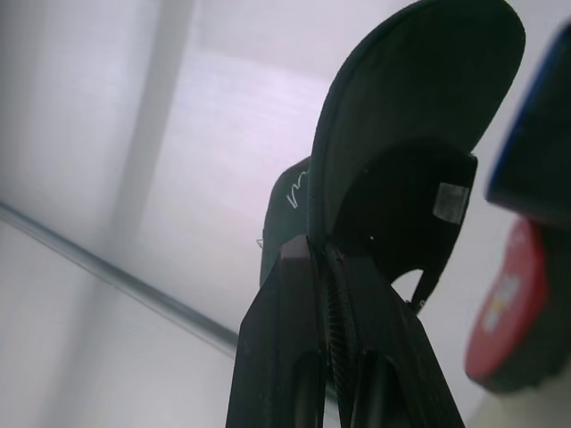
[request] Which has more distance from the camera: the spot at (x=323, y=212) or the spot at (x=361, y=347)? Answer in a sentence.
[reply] The spot at (x=323, y=212) is the more distant one.
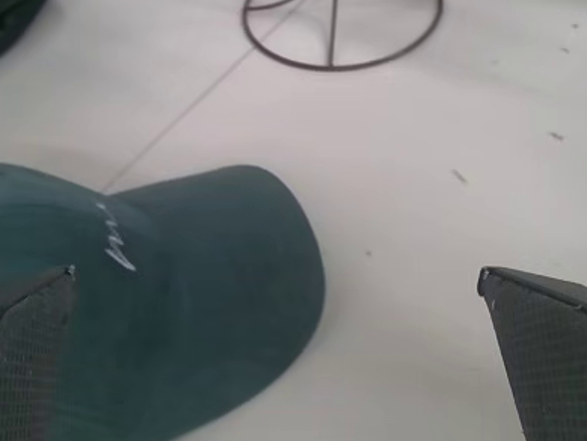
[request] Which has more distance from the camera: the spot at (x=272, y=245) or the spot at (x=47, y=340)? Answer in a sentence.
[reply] The spot at (x=272, y=245) is the more distant one.
